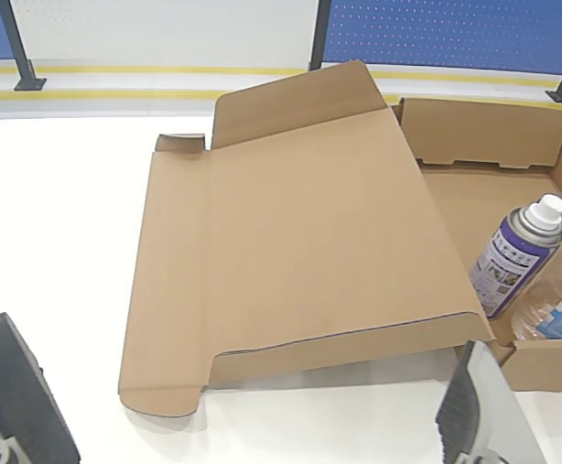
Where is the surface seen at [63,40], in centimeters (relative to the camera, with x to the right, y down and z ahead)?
(-104.8, -92.6, 219.0)

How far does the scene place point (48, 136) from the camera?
1.725 feet

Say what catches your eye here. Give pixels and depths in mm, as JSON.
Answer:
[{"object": "spray can", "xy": [519, 259], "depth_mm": 347}]

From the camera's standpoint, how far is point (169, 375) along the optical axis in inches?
12.24

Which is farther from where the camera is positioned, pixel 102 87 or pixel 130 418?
pixel 102 87

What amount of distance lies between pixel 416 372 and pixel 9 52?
253.6 cm

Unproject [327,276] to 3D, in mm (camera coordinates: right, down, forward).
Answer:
(37, 36, 360)

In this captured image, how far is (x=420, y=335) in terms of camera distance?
0.283 m

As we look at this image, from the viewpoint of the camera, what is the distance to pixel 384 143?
0.470 metres

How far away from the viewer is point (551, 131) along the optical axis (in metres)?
0.548

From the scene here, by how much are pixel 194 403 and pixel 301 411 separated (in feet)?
0.270

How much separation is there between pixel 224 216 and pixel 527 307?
28.7cm

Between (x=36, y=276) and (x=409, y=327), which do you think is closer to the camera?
(x=409, y=327)

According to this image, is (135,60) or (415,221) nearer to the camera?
(415,221)

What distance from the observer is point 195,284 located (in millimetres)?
378

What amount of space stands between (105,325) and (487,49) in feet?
8.679

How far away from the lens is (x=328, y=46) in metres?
2.388

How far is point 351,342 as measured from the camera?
0.277 m
